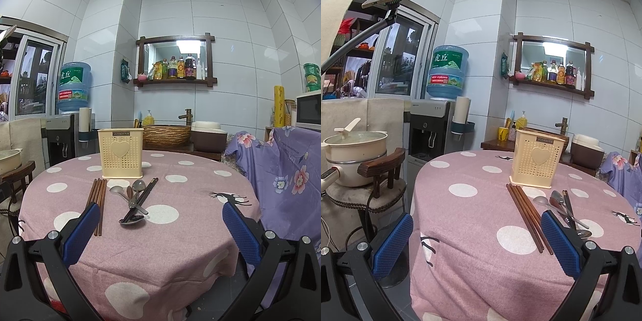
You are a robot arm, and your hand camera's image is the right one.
So how far away from us is the point at (x=486, y=108) in this picture? Use a full sentence. Looking through the camera, the point at (x=486, y=108) is about 1.086 metres away.
Is the point at (x=559, y=204) at less than 0.2 metres from the camera? No.
What's the depth to the cream perforated utensil holder at (x=535, y=160)? Use a full sentence. The distance between the camera and the cream perforated utensil holder at (x=535, y=160) comes out to 0.434 metres.
What's nearer the camera in this picture, the point at (x=486, y=203) or the cream cooking pot at (x=355, y=154)? Use a full sentence. Depth-wise, of the point at (x=486, y=203) and the cream cooking pot at (x=355, y=154), the nearer is the point at (x=486, y=203).
